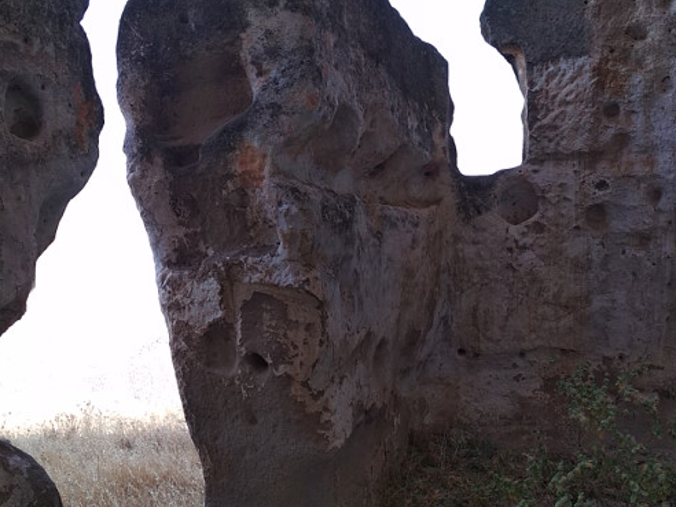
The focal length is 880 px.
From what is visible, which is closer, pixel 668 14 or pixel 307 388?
pixel 307 388

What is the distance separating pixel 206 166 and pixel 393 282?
1.04m

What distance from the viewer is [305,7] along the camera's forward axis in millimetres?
3459

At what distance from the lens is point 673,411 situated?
4490 millimetres

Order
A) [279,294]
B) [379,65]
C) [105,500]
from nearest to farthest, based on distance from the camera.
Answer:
[279,294], [379,65], [105,500]

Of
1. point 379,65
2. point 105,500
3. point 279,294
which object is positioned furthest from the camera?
point 105,500

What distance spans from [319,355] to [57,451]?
4424 mm

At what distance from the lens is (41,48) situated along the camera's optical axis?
308 cm

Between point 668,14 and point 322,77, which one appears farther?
point 668,14

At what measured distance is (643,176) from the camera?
4.43 meters

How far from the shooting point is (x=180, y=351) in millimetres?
3429

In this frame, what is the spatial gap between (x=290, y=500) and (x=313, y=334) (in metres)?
0.65

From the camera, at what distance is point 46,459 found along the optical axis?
265 inches

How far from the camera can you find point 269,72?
11.2ft

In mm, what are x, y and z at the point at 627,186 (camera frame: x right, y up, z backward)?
(1506, 351, -4456)

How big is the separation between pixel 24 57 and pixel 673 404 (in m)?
3.47

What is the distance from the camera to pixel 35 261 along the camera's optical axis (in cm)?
301

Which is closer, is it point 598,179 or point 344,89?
point 344,89

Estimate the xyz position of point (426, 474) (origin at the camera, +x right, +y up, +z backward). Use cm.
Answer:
(43, -106, -421)

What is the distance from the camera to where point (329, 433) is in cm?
338

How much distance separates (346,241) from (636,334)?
1.86 meters

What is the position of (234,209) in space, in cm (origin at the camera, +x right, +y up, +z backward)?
(-39, 17, -343)

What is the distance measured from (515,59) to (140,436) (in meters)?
4.74
